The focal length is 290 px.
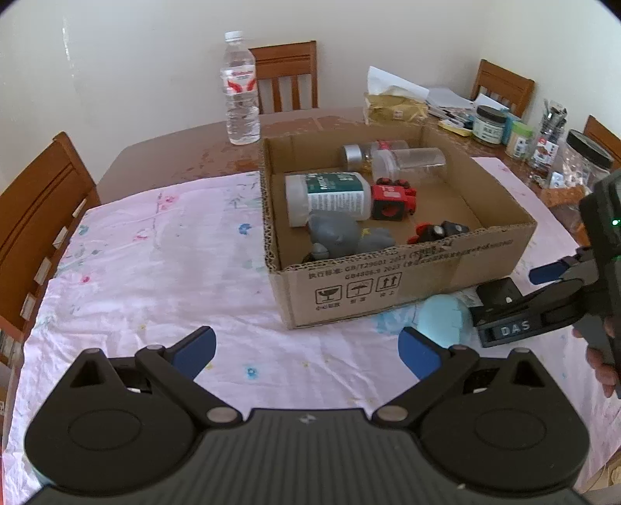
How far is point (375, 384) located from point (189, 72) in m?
1.307

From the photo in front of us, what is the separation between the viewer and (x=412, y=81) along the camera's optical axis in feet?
3.874

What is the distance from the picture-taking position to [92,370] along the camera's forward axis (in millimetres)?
72

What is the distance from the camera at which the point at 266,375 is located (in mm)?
213

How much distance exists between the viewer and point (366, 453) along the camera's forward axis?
0.154 ft

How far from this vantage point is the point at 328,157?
1.278 feet

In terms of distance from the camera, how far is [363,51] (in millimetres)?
1046

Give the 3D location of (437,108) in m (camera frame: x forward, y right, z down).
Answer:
(0.621, 0.340, -0.395)

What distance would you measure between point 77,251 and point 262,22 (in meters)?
1.131

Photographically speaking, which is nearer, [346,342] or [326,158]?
[346,342]

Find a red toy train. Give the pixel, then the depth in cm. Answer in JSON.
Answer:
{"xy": [393, 200], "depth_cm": 28.6}

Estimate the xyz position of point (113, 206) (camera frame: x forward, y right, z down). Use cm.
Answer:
(38.7, -31.2, -8.7)

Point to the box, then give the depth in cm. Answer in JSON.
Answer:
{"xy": [387, 280], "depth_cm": 21.4}

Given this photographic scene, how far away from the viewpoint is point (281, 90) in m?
1.092

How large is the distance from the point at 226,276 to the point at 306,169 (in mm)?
201

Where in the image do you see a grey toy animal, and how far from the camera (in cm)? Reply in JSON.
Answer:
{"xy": [341, 235], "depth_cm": 21.6}

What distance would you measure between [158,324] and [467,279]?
291mm

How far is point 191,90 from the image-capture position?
3.400 feet

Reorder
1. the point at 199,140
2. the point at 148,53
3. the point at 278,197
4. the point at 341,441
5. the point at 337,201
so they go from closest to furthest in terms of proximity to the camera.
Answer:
the point at 341,441 < the point at 337,201 < the point at 278,197 < the point at 199,140 < the point at 148,53

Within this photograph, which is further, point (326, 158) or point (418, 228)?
point (326, 158)

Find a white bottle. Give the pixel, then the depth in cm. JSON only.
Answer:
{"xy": [329, 196], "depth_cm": 26.8}

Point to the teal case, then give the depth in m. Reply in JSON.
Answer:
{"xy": [440, 321], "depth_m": 0.219}
